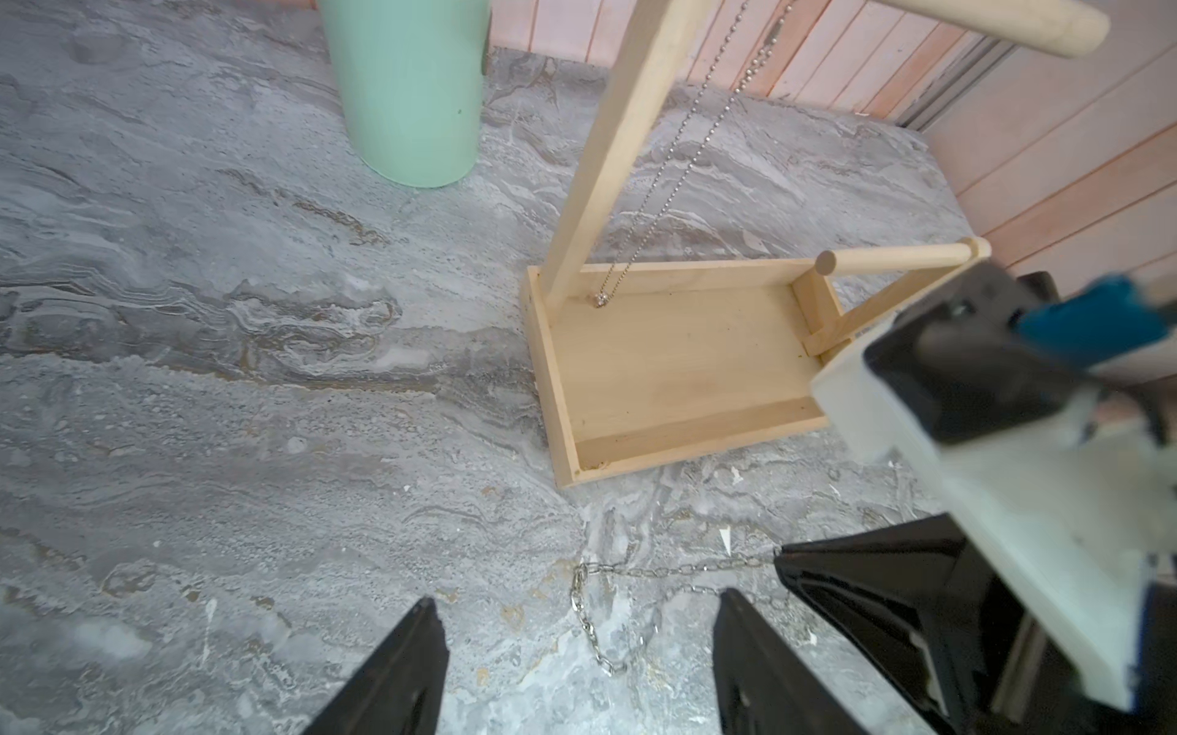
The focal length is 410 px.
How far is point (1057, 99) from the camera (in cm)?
52.4
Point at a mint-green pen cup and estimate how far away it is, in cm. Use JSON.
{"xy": [406, 49], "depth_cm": 24.5}
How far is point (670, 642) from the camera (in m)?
0.280
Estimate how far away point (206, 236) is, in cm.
28.1
